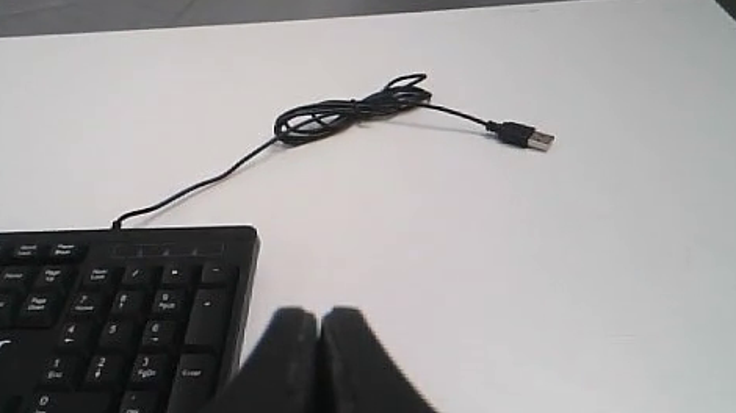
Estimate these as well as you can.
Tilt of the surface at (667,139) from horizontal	0°
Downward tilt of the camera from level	36°
